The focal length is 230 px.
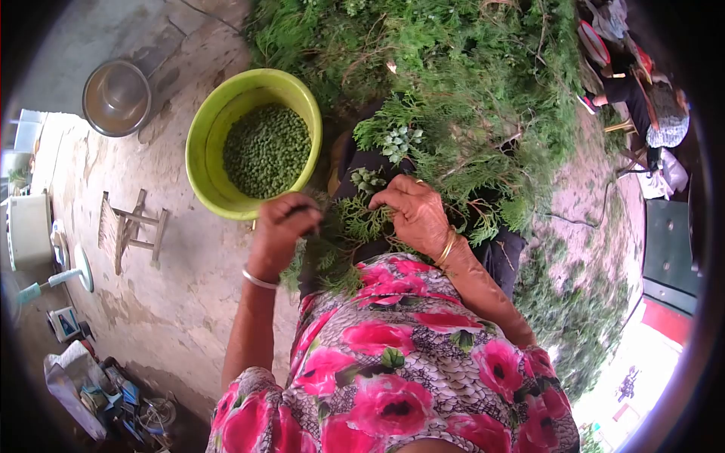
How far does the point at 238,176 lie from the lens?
74.0 cm

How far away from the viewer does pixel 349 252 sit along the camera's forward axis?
1.080 ft

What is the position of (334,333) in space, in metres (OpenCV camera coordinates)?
(-0.018, 0.116, 0.211)

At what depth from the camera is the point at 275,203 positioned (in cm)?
29.2

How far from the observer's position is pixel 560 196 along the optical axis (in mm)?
745

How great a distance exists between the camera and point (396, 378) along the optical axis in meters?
0.154

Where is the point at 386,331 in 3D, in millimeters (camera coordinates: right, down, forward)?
(31, 104, 193)

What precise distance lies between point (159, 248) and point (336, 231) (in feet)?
3.323

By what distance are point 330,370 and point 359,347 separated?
3.3 centimetres

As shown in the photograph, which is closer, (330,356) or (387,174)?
(330,356)

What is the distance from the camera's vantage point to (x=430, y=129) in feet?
1.098

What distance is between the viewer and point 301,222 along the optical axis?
29.5cm

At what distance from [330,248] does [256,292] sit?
0.381 feet

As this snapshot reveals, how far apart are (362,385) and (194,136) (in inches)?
31.29

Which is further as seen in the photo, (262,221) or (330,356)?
(262,221)

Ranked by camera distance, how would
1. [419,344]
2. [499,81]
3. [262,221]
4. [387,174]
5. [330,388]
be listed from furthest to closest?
[499,81], [387,174], [262,221], [419,344], [330,388]

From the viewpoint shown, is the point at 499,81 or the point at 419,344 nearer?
the point at 419,344

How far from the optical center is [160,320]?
2.783 feet

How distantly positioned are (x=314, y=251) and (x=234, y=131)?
0.667 m

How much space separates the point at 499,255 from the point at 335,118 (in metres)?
0.664

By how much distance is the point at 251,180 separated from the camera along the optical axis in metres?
0.739

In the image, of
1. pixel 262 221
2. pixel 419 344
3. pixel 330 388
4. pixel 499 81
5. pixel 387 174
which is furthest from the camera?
pixel 499 81

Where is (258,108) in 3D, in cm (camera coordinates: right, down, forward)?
(-33.6, -38.7, 71.7)
